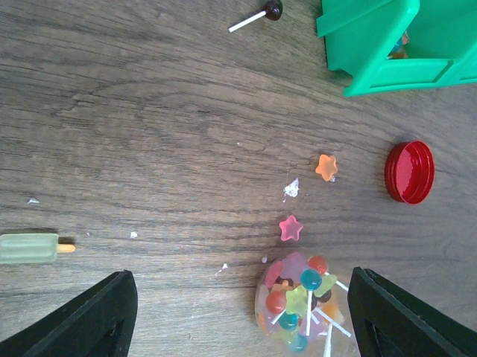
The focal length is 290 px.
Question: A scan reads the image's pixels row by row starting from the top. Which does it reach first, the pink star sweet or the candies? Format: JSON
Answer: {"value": "the pink star sweet"}

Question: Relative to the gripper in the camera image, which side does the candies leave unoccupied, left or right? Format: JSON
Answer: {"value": "left"}

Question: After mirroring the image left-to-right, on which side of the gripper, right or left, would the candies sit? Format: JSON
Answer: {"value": "left"}

